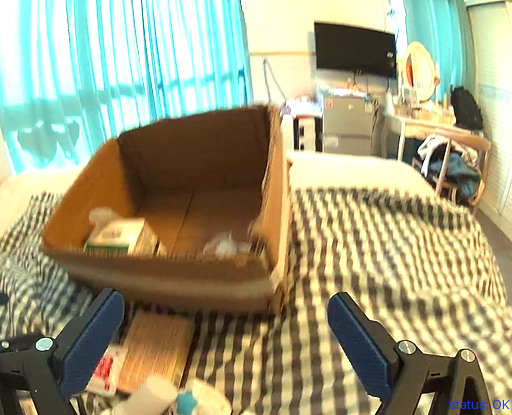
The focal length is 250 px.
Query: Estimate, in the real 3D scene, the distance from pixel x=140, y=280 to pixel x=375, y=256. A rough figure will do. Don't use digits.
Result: Two hundred sixty-seven millimetres
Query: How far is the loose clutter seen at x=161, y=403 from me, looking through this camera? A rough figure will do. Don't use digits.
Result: One hundred fifty-seven millimetres
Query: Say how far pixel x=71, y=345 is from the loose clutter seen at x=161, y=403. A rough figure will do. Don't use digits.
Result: One hundred sixty-three millimetres
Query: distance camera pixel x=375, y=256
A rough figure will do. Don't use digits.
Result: Two hundred ninety millimetres
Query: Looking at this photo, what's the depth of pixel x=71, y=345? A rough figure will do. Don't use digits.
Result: Fifty-five millimetres
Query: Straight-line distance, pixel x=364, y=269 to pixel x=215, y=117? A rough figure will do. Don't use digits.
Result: Two hundred sixty-three millimetres
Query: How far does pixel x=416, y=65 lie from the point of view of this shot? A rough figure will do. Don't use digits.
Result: One thousand five hundred fifty-three millimetres
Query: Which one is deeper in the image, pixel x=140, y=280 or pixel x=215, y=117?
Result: Pixel x=215, y=117
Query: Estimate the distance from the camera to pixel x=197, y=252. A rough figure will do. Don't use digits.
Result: Three hundred forty-three millimetres
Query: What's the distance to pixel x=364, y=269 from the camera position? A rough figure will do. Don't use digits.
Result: Two hundred sixty-seven millimetres
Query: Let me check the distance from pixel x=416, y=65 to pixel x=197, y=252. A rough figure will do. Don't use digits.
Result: Two thousand two hundred seventy millimetres
